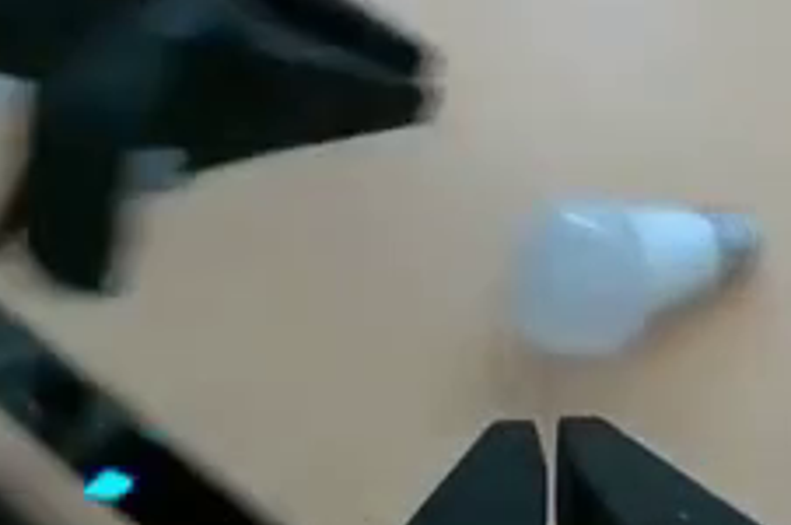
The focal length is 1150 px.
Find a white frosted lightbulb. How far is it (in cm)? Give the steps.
Location: (621, 260)
Endpoints: (514, 272), (713, 288)
Apparent size = sqrt((713 - 514)^2 + (288 - 272)^2) = 200 px
True size ≈ 7.5 cm
Distance = focal length * true size / apparent size = 1150 * 7.5 / 200 = 43.1 cm
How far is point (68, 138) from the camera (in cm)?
26.0
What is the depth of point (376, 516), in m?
0.405
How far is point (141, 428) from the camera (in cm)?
45.4
